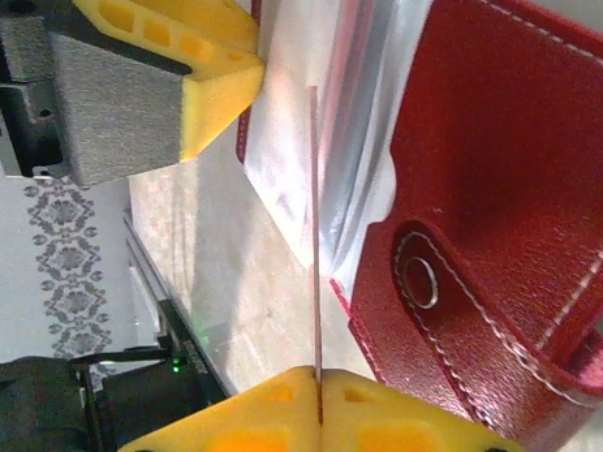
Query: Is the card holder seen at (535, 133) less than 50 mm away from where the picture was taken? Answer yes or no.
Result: no
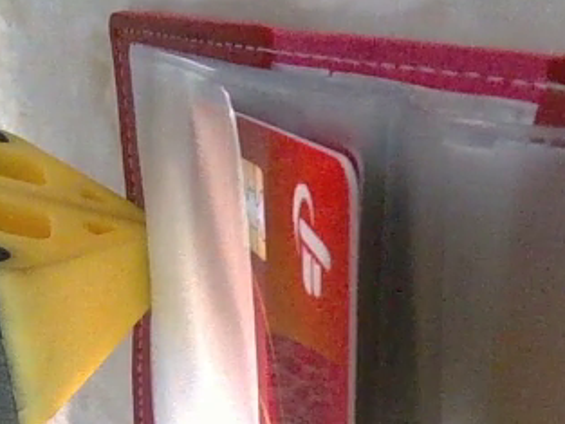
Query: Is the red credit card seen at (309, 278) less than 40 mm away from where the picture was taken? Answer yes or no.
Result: no
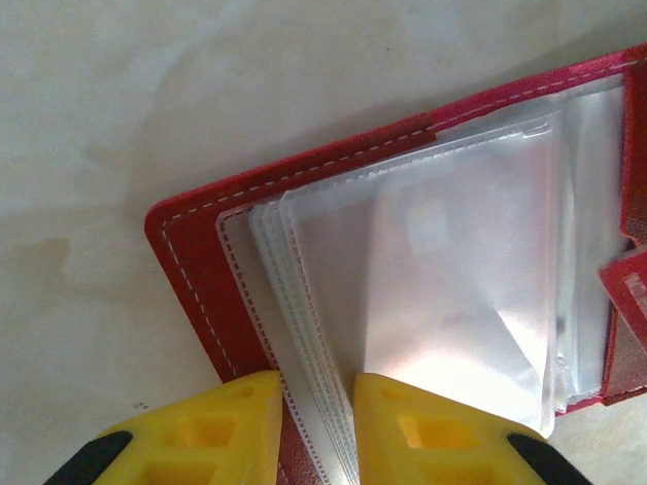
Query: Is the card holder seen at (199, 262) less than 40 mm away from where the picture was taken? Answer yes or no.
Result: no
